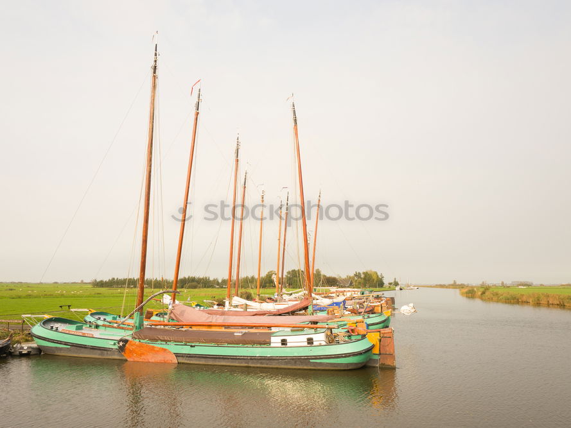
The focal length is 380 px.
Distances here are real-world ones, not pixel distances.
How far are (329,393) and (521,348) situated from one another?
79.7 feet

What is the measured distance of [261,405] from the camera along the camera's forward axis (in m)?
19.8

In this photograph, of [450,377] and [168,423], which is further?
[450,377]

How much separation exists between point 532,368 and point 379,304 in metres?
30.5

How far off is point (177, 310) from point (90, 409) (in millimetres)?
12887

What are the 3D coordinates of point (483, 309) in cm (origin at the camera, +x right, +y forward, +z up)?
(4016, 7703, -1945)

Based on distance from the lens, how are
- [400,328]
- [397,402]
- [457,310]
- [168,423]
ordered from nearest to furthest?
[168,423], [397,402], [400,328], [457,310]

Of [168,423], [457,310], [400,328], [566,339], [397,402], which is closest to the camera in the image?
[168,423]

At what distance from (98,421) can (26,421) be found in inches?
127

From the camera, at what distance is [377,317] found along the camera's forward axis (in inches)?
1632

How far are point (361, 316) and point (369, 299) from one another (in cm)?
225

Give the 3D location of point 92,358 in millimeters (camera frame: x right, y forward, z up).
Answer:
(-15277, 29563, -11438)

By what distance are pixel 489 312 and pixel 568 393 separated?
5311 cm

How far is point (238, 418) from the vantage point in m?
18.1

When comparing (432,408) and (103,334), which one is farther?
(103,334)

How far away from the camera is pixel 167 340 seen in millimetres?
27942

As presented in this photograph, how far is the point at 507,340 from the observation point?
40216 mm

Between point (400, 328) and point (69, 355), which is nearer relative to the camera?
point (69, 355)

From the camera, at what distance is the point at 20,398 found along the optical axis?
20.0m

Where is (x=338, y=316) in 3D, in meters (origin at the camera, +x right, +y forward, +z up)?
(5.12, 36.88, -10.06)

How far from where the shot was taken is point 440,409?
19816 mm

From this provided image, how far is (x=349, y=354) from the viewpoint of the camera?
25.7m

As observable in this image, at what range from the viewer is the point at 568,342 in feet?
125
